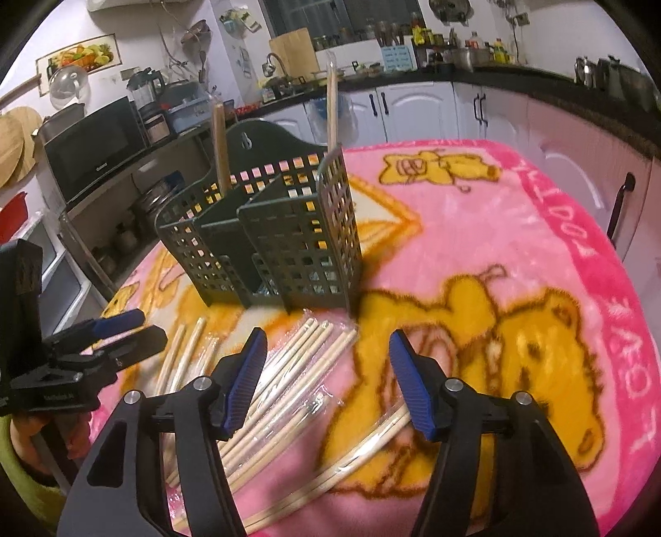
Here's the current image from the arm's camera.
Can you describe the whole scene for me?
This is a kitchen with white cabinets, a dark countertop and a shelf with a microwave on the left. In front is a table covered with a pink cloth showing yellow bears, with a dark plastic basket and bundles of light-coloured sticks on it. An open gripper reaches in from the bottom, and another gripper is visible at the left.
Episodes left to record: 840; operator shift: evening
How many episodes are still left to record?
There are 840 episodes left to record.
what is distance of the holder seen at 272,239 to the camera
17.9 cm
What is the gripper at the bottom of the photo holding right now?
It isn't holding anything; its jaws are open.
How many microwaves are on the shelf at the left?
There is one microwave on the shelf.
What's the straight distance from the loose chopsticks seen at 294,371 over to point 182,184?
132.8 cm
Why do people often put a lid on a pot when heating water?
A lid keeps the heat in, so the water boils faster.
